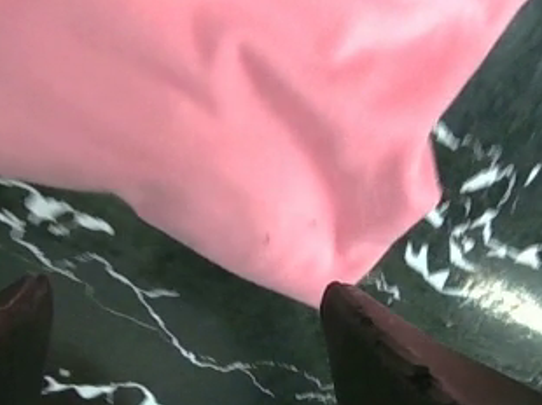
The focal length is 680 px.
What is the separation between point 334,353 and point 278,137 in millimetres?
53

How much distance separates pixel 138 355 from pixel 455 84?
5.38 inches

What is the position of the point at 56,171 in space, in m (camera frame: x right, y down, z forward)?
(-0.052, -0.007, 0.161)

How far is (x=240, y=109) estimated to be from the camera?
159 millimetres

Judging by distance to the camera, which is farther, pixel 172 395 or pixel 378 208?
pixel 172 395

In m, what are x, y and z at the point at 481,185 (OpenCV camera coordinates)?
(0.067, -0.005, 0.228)

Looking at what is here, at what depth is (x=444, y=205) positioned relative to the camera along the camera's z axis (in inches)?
9.00

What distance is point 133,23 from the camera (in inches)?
5.82

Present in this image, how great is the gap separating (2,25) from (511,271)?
7.26 inches

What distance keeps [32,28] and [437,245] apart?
14.9 centimetres

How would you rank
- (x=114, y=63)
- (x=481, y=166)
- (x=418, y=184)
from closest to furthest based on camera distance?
(x=114, y=63)
(x=418, y=184)
(x=481, y=166)

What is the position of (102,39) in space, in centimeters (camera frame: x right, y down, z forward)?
(-3.7, -3.6, 14.8)

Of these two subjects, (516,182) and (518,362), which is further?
(518,362)

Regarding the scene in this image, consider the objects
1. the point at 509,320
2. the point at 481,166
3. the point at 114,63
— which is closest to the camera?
the point at 114,63

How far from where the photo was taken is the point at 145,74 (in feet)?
0.498

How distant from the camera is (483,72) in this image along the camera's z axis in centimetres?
21.1

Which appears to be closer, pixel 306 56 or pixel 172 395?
pixel 306 56

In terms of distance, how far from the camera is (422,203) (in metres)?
0.180

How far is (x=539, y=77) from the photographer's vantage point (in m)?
0.215

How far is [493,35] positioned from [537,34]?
4.4 cm

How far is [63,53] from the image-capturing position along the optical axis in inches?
5.82

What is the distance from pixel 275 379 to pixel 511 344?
0.088 metres

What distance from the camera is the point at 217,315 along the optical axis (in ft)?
0.761
